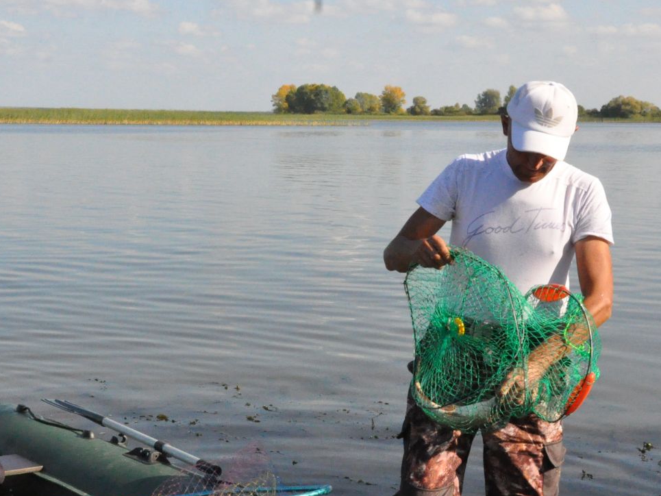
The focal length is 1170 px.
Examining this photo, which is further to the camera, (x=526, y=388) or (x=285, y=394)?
(x=285, y=394)

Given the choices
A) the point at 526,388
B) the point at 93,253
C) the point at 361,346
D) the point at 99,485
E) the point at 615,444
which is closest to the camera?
the point at 526,388

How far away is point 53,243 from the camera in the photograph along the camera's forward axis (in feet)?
50.2

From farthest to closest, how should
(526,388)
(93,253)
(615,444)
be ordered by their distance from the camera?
(93,253)
(615,444)
(526,388)

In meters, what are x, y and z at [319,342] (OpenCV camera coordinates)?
(-0.09, 0.80, 9.89)

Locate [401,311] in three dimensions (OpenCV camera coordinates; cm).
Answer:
(67, 61, 1134)

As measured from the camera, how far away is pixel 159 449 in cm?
499

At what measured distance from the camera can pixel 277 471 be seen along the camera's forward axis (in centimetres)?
655

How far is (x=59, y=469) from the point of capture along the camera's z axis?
5.13 metres

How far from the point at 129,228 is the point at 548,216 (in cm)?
1377

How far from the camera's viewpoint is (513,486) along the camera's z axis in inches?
154

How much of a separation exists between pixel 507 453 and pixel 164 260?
34.4ft

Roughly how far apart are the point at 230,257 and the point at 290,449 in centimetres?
765

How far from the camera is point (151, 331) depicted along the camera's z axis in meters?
10.1

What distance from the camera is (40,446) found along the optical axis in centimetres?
535

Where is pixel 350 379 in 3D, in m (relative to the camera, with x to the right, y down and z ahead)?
(0.15, 0.97, 8.67)

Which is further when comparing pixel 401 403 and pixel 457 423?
pixel 401 403

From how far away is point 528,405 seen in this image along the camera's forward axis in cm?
380

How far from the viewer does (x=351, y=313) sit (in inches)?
439

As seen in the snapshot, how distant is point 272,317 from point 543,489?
7043 millimetres

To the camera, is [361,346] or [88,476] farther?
[361,346]

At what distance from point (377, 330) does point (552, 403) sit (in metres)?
6.53

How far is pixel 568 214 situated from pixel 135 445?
3.07m
